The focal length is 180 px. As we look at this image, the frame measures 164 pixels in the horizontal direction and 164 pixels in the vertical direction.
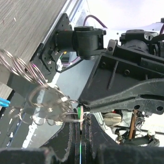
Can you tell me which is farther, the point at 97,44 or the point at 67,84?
the point at 67,84

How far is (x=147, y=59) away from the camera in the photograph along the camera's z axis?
0.716 feet

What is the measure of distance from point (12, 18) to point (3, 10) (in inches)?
1.05

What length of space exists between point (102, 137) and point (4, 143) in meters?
0.381

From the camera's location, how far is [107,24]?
855 mm

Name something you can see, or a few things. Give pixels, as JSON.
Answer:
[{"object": "keyring", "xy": [23, 66]}]

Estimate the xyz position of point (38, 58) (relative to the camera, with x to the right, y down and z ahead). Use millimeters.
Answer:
(-116, -62, 500)

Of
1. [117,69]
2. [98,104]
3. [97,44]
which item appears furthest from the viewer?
[97,44]

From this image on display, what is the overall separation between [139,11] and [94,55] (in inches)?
15.31

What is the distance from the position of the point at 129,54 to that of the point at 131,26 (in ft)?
2.153

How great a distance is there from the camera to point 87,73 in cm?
83.3

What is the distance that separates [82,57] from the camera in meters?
0.519

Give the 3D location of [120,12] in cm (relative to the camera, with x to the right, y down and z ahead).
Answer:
(16.4, -29.6, 79.0)

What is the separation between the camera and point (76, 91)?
73.4 centimetres

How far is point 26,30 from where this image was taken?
0.450m

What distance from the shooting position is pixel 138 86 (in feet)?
0.646

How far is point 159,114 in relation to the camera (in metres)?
0.228

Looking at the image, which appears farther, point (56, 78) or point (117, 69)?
point (56, 78)
